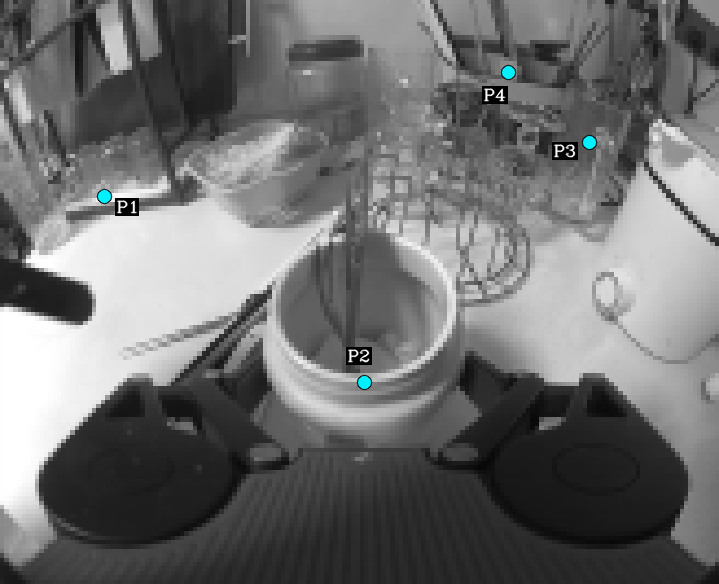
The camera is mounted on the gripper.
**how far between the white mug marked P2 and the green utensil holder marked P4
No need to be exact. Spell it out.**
Three hundred seventy-four millimetres

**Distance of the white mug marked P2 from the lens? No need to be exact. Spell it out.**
Eighty-four millimetres

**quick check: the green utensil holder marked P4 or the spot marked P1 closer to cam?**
The green utensil holder marked P4

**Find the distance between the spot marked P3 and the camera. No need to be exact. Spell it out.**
Two hundred forty-five millimetres

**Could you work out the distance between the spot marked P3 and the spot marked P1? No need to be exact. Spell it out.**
Six hundred eleven millimetres

